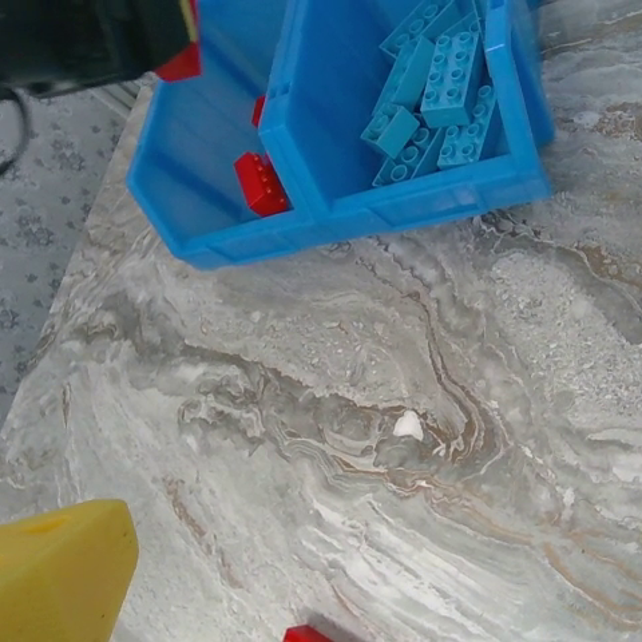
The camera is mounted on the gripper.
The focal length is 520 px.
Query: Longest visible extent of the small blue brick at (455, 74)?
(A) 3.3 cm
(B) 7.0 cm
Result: B
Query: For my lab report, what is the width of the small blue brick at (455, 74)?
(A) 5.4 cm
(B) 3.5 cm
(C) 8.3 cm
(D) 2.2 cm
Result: B
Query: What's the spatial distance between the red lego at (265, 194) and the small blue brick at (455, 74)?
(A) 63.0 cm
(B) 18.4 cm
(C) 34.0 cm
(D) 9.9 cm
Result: B
